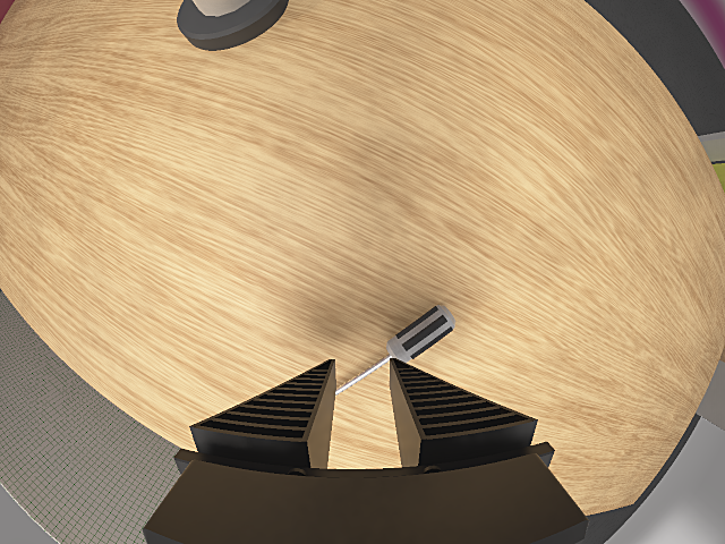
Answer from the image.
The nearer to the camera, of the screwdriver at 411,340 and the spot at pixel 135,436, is the screwdriver at 411,340.
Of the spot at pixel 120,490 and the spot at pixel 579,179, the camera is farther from the spot at pixel 120,490.
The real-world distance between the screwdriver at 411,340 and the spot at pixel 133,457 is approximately 63.5 centimeters.
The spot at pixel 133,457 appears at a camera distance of 37.8 centimeters.
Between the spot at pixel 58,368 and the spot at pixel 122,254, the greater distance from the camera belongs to the spot at pixel 58,368.
